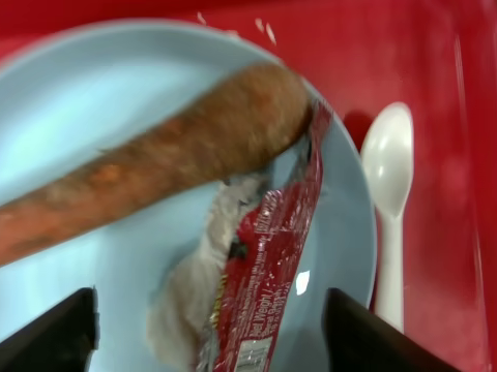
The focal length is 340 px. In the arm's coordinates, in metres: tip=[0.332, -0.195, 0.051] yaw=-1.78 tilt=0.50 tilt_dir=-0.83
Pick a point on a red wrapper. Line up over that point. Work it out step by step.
Red wrapper: at (269, 270)
Spot straight below the gripper: (173, 256)
Error right in the picture ≈ 0.026 m
Error up in the picture ≈ 0.004 m
Picture right, in the arm's axes = (cos(yaw), sin(yaw)) = (cos(-1.78), sin(-1.78)) = (-0.208, -0.978)
Picture up, in the arm's axes = (-sin(yaw), cos(yaw)) = (0.978, -0.208)
Move = error right × picture right + error up × picture up = 0.026 × (-0.208, -0.978) + 0.004 × (0.978, -0.208) = (-0.001, -0.026) m
Goal = tip + move = (0.332, -0.195) + (-0.001, -0.026) = (0.331, -0.221) m
Length of the move = √((-0.001)² + (-0.026)²) = 0.026 m
Already lined up (within 0.02 m)? 0.026 ≥ 0.02, so no
